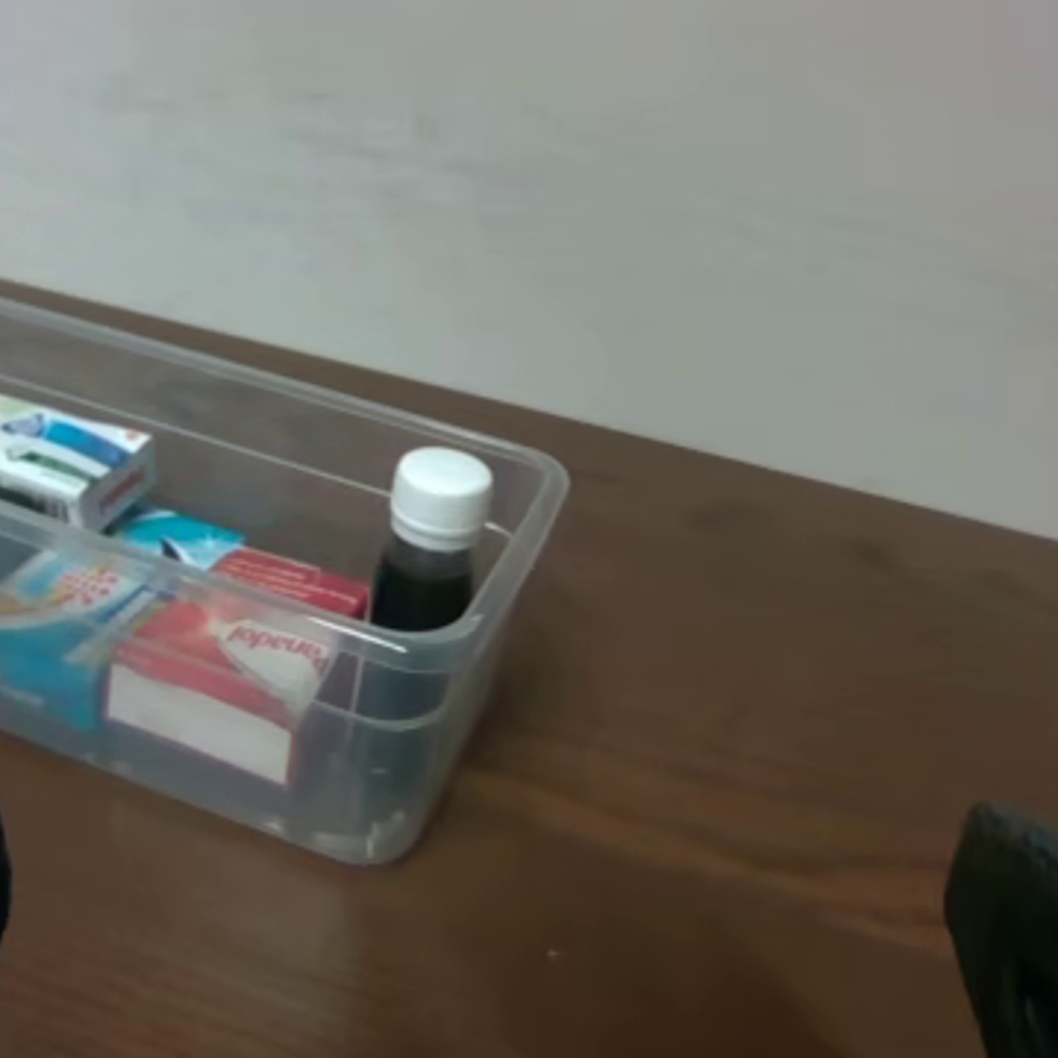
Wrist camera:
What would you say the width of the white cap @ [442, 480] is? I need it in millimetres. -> around 27 mm
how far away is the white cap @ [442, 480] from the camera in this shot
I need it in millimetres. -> around 282 mm
